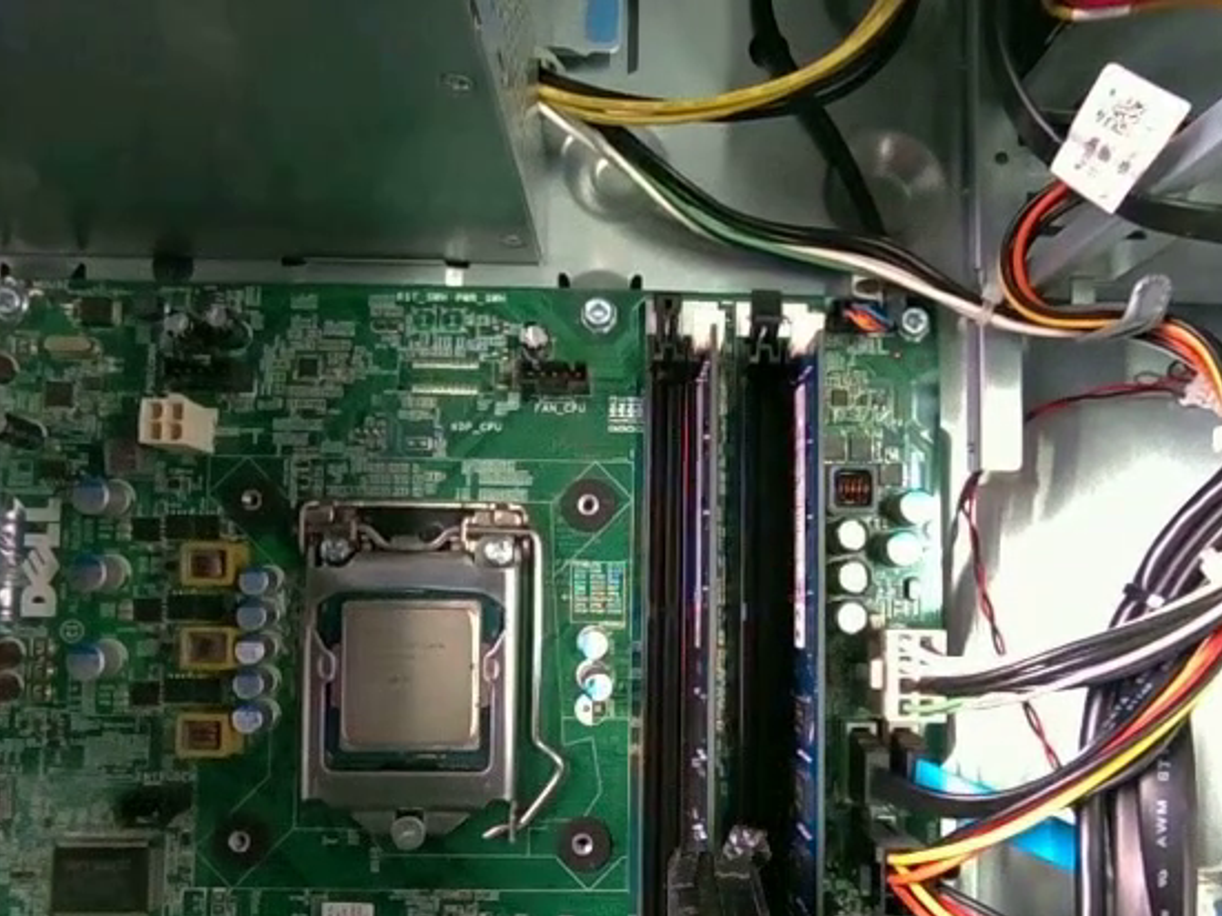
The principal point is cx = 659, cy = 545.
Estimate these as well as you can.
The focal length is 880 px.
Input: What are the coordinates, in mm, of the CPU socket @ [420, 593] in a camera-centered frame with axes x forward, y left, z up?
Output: 191, 52, -11
